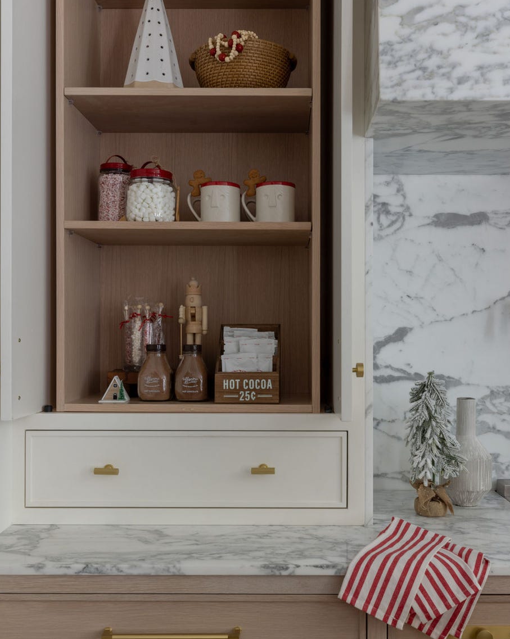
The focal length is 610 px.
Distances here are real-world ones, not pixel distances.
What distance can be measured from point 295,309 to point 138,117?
0.66 metres

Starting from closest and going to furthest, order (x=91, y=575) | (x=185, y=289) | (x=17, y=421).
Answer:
1. (x=91, y=575)
2. (x=17, y=421)
3. (x=185, y=289)

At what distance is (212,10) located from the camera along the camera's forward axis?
5.63 ft

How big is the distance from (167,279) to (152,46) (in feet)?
1.96

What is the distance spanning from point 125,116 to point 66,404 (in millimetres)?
734

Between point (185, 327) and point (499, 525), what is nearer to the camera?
point (499, 525)

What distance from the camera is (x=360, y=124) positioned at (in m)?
1.37

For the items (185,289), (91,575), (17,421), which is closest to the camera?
(91,575)

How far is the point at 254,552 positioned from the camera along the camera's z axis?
1.21 metres

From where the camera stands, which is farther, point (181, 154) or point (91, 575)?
point (181, 154)

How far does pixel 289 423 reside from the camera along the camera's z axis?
137cm

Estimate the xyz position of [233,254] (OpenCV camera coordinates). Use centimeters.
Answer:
(-6, -18, 170)

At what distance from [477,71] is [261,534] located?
107 cm

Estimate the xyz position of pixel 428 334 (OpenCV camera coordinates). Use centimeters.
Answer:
(50, 4, 176)

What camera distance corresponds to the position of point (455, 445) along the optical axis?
145cm

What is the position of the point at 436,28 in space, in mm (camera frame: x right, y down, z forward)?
(372, -598, 1243)

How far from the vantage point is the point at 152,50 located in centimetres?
146

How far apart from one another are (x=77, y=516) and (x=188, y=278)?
68 centimetres

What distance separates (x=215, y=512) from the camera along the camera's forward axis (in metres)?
1.38

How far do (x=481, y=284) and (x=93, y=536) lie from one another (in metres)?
1.23

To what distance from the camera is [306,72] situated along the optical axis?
171cm

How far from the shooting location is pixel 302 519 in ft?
4.50
